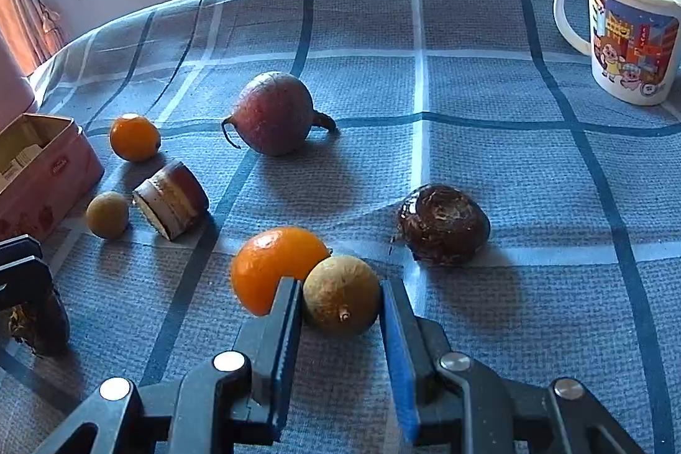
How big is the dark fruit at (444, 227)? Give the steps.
True size: about 3.8 cm
Opposite edges: (418, 188), (467, 262)
Size in the image = sqrt((467 - 418)^2 + (262 - 188)^2) = 89 px
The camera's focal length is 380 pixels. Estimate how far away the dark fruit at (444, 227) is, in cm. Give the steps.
Depth = focal length * true size / size in the image = 380 * 3.8 / 89 = 16.2 cm
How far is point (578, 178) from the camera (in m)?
0.18
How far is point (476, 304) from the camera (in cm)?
14.2
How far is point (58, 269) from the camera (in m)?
0.19
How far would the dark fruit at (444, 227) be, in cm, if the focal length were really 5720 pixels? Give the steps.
Depth = focal length * true size / size in the image = 5720 * 3.8 / 89 = 244.2 cm
